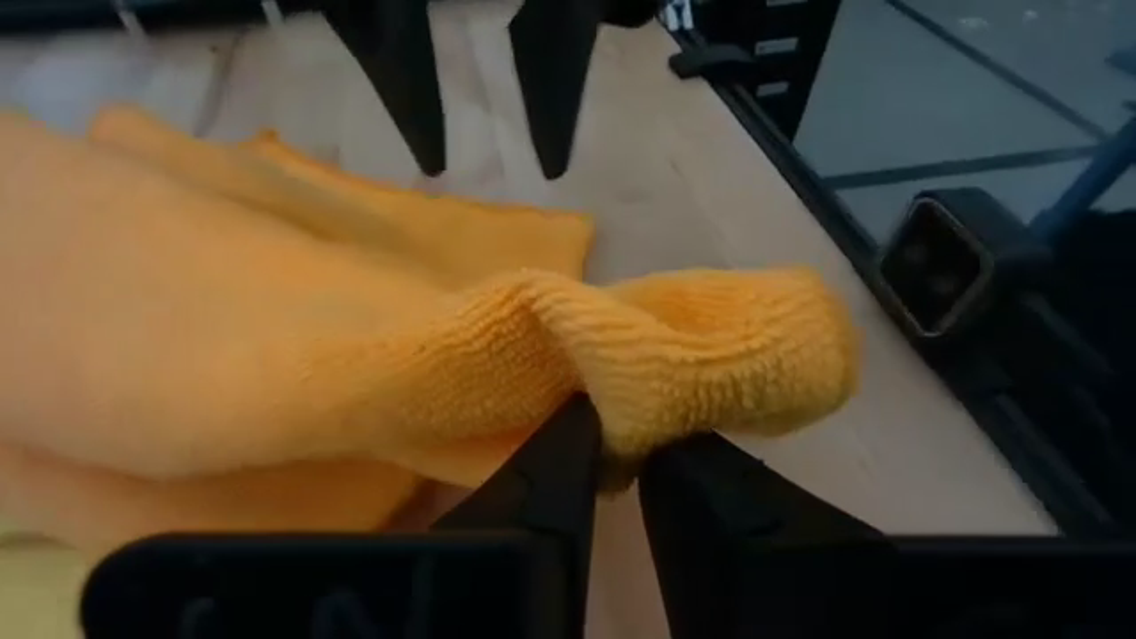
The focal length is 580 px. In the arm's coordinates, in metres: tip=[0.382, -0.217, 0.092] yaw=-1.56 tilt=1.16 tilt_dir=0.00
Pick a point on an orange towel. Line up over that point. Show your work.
Orange towel: pixel (613, 428)
Where the gripper would land: (625, 424)
Error right in the image ≈ -0.004 m
Error up in the image ≈ -0.013 m
Image right, in the arm's axes = (cos(yaw), sin(yaw)) = (cos(-1.56), sin(-1.56)) = (0.011, -1.000)
Image up, in the arm's axes = (-sin(yaw), cos(yaw)) = (1.000, 0.011)
Move = error right * image right + error up * image up = -0.004 * (0.011, -1.000) + (-0.013) * (1.000, 0.011) = (-0.013, 0.004) m
New position = tip + move = (0.382, -0.217) + (-0.013, 0.004) = (0.369, -0.213) m
Length of the move = sqrt((-0.013)^2 + 0.004^2) = 0.014 m
Lined up to begin with (within 0.02 m)? 0.014 < 0.02, so yes
